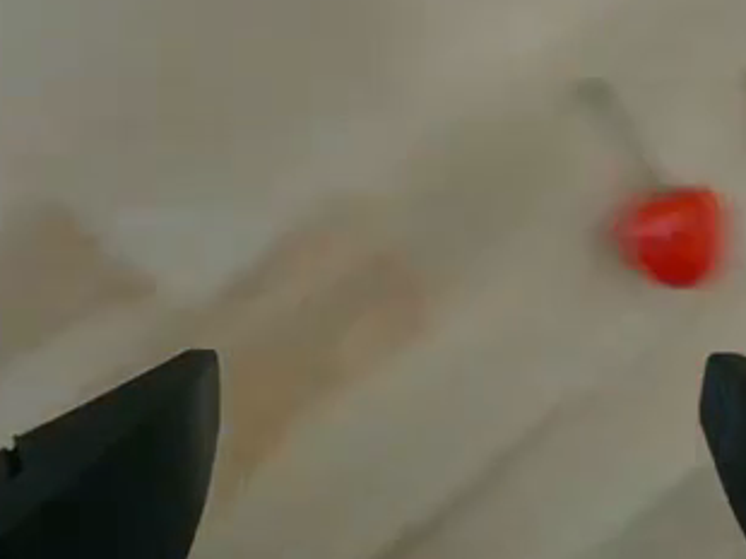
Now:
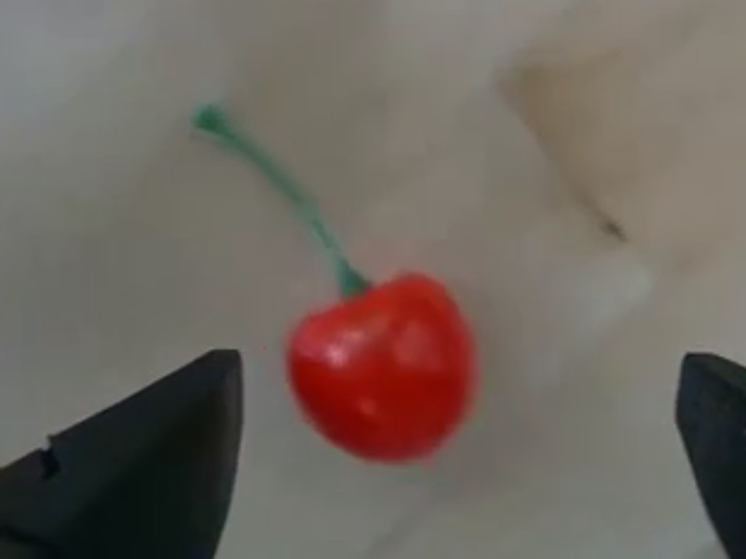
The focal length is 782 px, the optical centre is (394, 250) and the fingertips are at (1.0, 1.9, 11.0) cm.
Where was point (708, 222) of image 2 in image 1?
out of view
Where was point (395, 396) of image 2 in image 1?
[682, 252]
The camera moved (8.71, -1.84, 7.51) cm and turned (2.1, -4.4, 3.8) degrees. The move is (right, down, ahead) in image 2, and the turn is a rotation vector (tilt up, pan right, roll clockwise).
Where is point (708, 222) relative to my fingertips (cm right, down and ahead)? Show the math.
In image 1: out of view, so can't triangulate
Depth by eye ≈ 13.4 cm
Right of the camera = (x - centre x) * depth / focal length = (708 - 394) * 13.4 / 782 = 5.4 cm
Down from the camera = (y - centre y) * depth / focal length = (222 - 250) * 13.4 / 782 = -0.5 cm
Offset = (right, down, depth) - fingertips = (5.4, -0.5, 13.4) - (1.0, 1.9, 11.0) = (4.4, -2.4, 2.4) cm
Is that point where the fingertips would close? no
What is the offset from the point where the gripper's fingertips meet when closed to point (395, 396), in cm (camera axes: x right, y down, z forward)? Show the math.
In image 1: (682, 252)
Lens distortion: small
Corrected for the turn = (682, 252) rotated by (-2.1, 4.4, -3.8) degrees = (753, 259)
Shift in x = 753 - 395 = 358 px
Pixels from centre = 753 - 394 = 359 px
Depth = (focal length * move right - pixels from centre * move ahead) / shift = (782 * 8.71 - 359 * 7.51) / 358 = (6811.22 - 2696.09) / 358 = 4115.13 / 358 = 11.5 cm
Right of the camera = (x - centre x) * depth / focal length = (395 - 394) * 11.5 / 782 = 0.0 cm
Down from the camera = (y - centre y) * depth / focal length = (396 - 250) * 11.5 / 782 = 2.1 cm
Offset = (right, down, depth) - fingertips = (0.0, 2.1, 11.5) - (1.0, 1.9, 11.0) = (-1.0, 0.2, 0.5) cm
Is that point where the fingertips would close? yes
